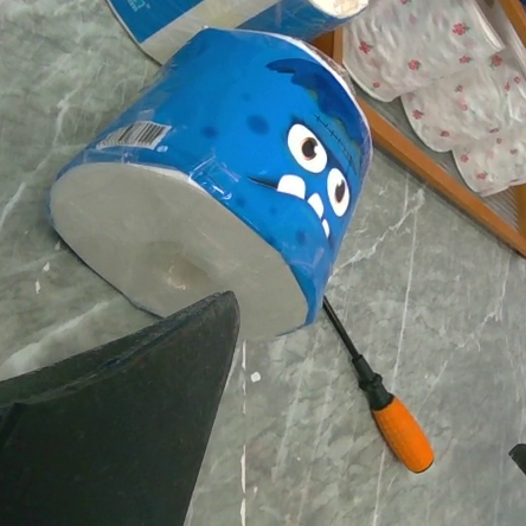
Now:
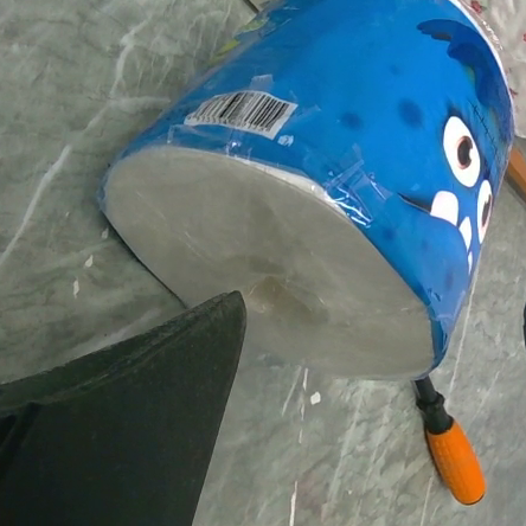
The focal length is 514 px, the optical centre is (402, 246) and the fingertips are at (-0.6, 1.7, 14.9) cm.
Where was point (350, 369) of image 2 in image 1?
[253, 323]
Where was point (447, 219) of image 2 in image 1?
[294, 194]
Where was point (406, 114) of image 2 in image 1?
[254, 124]
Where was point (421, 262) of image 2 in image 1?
[271, 222]
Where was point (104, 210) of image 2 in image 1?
[53, 224]
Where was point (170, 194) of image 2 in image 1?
[91, 199]
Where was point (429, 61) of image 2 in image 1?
[274, 88]
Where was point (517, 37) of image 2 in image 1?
[403, 66]
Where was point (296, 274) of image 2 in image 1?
[190, 245]
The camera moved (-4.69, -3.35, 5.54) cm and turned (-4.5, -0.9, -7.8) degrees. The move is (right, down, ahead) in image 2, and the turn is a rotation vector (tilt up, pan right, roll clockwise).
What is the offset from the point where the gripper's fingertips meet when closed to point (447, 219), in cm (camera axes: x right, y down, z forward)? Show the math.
Same point in image 1: (294, 194)
Lens distortion: small
Without the rotation = (294, 194) rotated by (4.5, 0.9, 7.8) degrees = (312, 139)
Disparity in x = 312 - 447 = -135 px
Pixels from centre = 312 - 402 = -90 px
Depth = (focal length · move right - pixels from centre · move ahead) / disparity = (514 · (-4.69) - (-90) · 5.54) / (-135) = (-2410.66 - (-498.6)) / (-135) = -1912.06 / (-135) = 14.2 cm
Right of the camera = (x - centre x) · depth / focal length = (447 - 402) · 14.2 / 514 = 1.2 cm
Down from the camera = (y - centre y) · depth / focal length = (219 - 246) · 14.2 / 514 = -0.7 cm
Offset = (right, down, depth) - fingertips = (1.2, -0.7, 14.2) - (-0.6, 1.7, 14.9) = (1.8, -2.4, -0.7) cm
Would closing now pinch that exact spot? no
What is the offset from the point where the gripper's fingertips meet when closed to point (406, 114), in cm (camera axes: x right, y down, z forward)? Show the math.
Same point in image 1: (254, 124)
Lens distortion: small
Without the rotation = (254, 124) rotated by (4.5, 0.9, 7.8) degrees = (280, 62)
Disparity in x = 280 - 406 = -126 px
Pixels from centre = 280 - 402 = -122 px
Depth = (focal length · move right - pixels from centre · move ahead) / disparity = (514 · (-4.69) - (-122) · 5.54) / (-126) = (-2410.66 - (-675.88)) / (-126) = -1734.78 / (-126) = 13.8 cm
Right of the camera = (x - centre x) · depth / focal length = (406 - 402) · 13.8 / 514 = 0.1 cm
Down from the camera = (y - centre y) · depth / focal length = (114 - 246) · 13.8 / 514 = -3.5 cm
Offset = (right, down, depth) - fingertips = (0.1, -3.5, 13.8) - (-0.6, 1.7, 14.9) = (0.7, -5.2, -1.1) cm
Would closing now pinch that exact spot? no
